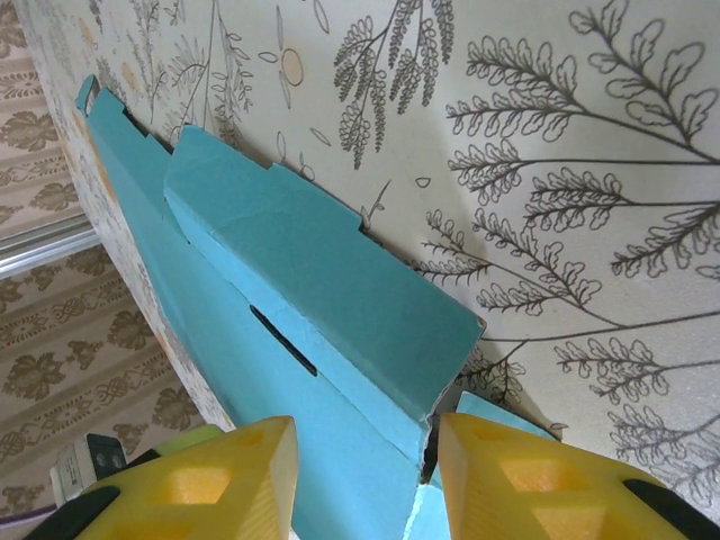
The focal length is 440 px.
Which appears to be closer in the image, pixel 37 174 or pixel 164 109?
pixel 164 109

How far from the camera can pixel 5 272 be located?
0.640m

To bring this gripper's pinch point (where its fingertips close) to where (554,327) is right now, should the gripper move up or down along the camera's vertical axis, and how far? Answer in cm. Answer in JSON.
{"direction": "up", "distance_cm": 2.4}

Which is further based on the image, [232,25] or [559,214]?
[232,25]

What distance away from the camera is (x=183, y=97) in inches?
6.87

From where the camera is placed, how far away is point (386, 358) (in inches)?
3.99

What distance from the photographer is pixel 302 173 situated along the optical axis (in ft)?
0.430

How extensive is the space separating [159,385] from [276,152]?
63.8 centimetres

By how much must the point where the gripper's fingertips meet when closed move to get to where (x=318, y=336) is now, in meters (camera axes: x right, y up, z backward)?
(-0.012, 0.019, -0.018)

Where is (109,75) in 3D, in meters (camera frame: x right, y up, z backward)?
(-0.142, 0.108, -0.242)

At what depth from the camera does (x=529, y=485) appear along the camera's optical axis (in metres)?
0.073

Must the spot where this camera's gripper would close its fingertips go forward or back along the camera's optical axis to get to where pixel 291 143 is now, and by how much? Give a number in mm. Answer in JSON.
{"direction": "forward", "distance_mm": 35}

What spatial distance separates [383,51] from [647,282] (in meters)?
0.064

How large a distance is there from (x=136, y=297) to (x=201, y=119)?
493mm

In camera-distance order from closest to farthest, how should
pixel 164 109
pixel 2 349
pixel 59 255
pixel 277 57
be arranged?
pixel 277 57
pixel 164 109
pixel 2 349
pixel 59 255

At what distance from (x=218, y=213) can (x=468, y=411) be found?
0.093 m

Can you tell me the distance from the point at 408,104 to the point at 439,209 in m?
0.023

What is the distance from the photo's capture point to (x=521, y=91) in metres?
0.070

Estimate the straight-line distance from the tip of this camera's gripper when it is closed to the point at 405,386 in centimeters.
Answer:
1.3

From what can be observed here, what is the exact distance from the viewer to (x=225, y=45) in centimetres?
13.3

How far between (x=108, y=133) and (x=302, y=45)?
195 mm

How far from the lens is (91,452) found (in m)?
0.310

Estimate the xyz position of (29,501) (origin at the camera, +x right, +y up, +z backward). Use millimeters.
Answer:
(-428, -297, -559)

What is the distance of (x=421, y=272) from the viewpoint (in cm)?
10.8

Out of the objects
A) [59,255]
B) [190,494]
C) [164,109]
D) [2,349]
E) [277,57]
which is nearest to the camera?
[190,494]

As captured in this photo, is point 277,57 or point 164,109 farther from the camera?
point 164,109

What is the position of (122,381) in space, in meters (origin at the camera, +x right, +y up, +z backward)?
(-0.360, -0.167, -0.650)
